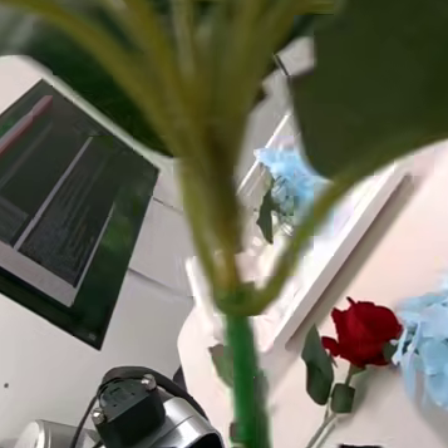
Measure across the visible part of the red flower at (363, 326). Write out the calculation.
Actual span ~ 6.8 cm
Edge pixels: (349, 362), (373, 304)
Apparent span = sqrt((373 - 349)**2 + (362 - 304)**2) = 63 px
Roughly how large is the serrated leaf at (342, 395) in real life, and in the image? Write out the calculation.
Actual span ~ 3.3 cm
Edge pixels: (341, 413), (344, 382)
Apparent span = sqrt((344 - 341)**2 + (413 - 382)**2) = 31 px
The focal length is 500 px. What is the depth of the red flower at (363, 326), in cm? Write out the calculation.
Distance from the camera = focal length * actual span / apparent span = 500 * 6.8 / 63 = 54.0 cm
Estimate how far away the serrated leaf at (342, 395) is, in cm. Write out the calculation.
Distance from the camera = focal length * actual span / apparent span = 500 * 3.3 / 31 = 53.2 cm
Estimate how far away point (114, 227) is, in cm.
174.8
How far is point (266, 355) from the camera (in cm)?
68.6
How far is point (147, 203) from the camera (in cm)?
196.3
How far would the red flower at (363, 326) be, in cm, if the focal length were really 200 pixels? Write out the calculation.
Distance from the camera = focal length * actual span / apparent span = 200 * 6.8 / 63 = 21.6 cm
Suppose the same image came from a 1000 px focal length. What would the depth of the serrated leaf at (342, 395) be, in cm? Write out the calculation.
Distance from the camera = focal length * actual span / apparent span = 1000 * 3.3 / 31 = 106.5 cm
